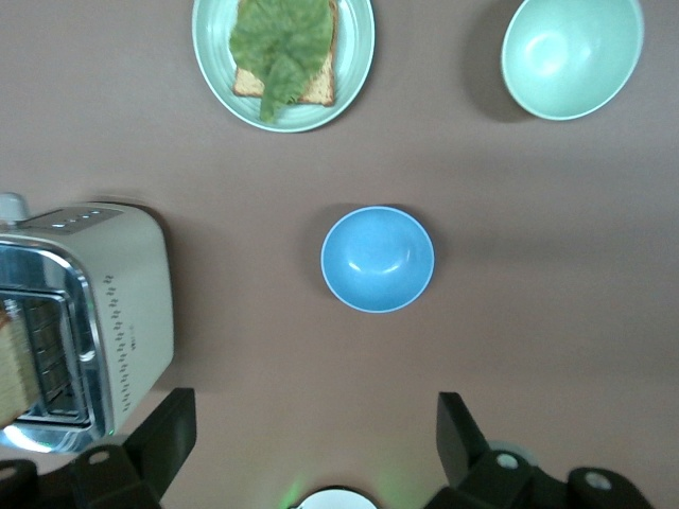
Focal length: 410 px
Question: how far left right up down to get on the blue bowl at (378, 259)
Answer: 2.2 in right and 1.1 in up

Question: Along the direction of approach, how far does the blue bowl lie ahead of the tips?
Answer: 15.1 in

